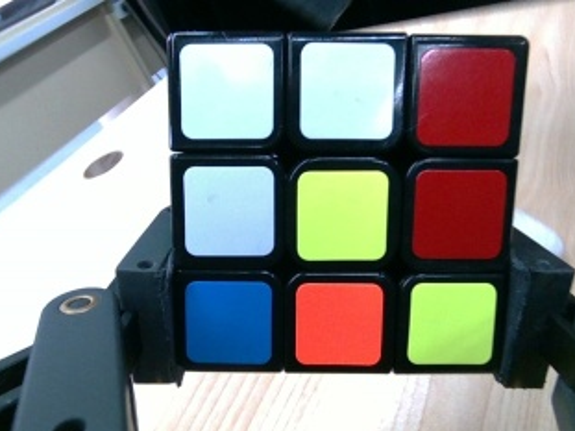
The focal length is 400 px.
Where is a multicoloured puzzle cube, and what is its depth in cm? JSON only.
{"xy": [344, 134], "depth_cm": 7.0}
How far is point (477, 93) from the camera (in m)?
0.068
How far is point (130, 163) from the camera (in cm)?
41.2
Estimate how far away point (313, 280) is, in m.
0.074
